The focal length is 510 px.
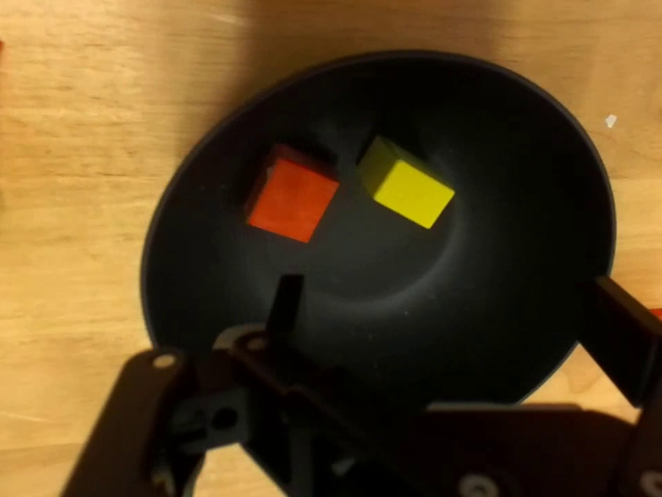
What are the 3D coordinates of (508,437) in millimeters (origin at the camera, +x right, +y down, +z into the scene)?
(31, 33, 86)

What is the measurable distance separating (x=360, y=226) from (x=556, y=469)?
16.4 cm

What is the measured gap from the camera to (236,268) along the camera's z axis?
22.0 cm

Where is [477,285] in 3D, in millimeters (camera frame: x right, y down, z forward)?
(69, 17, 234)

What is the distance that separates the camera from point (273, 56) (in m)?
0.20

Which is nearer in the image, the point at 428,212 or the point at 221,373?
the point at 221,373

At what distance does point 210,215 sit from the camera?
0.20 m

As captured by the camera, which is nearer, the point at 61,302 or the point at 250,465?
the point at 61,302

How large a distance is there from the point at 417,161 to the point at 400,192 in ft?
0.07

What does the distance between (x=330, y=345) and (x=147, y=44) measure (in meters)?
0.15

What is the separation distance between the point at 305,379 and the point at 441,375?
147 mm

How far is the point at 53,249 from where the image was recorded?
0.23 meters

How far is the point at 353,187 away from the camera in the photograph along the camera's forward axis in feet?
0.74

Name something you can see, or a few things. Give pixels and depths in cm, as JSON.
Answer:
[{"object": "red block", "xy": [295, 199], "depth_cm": 20.3}, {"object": "yellow block", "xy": [410, 192], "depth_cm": 19.2}, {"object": "bowl", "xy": [513, 207], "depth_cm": 21.3}]

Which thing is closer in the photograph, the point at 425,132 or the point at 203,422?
the point at 203,422

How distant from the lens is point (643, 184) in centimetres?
24.8

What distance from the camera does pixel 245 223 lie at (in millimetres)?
218

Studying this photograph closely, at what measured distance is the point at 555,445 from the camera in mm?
84
